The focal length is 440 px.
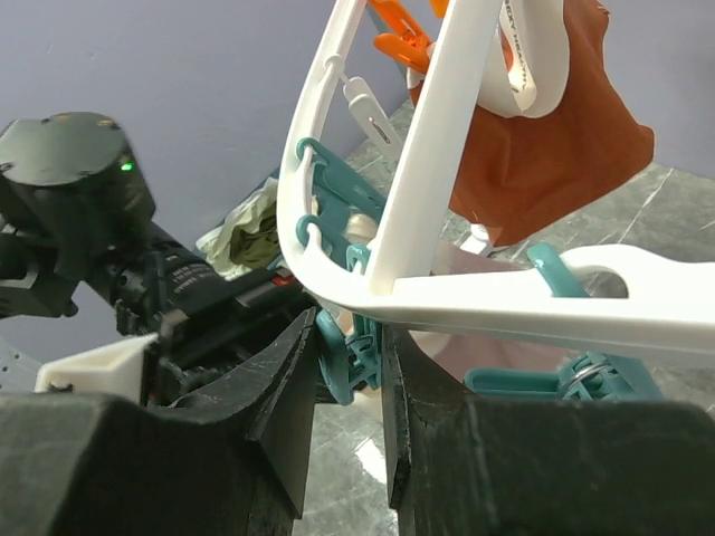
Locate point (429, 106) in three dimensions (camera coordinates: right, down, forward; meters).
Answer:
(0.017, -0.043, 0.119)

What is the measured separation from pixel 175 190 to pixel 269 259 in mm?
219

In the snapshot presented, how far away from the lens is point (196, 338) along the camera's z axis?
0.730 ft

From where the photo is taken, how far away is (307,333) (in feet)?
0.391

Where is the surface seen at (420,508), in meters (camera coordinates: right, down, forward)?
(0.008, 0.035, 0.063)

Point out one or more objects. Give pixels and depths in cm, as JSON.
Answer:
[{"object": "teal peg", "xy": [349, 352], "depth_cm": 14.7}]

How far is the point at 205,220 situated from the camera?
0.852 meters

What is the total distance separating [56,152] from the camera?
210 mm

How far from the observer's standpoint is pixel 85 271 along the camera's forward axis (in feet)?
0.845

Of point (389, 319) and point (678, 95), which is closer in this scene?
point (389, 319)

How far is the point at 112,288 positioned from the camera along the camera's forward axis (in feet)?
0.830

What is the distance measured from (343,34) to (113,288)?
7.66 inches

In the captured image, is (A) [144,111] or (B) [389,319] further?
(A) [144,111]

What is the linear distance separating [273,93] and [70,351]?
24.93 inches

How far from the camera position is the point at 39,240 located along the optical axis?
9.53 inches

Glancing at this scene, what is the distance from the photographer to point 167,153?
764 mm

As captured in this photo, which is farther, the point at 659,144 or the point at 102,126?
the point at 659,144

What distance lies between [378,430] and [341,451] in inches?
2.17
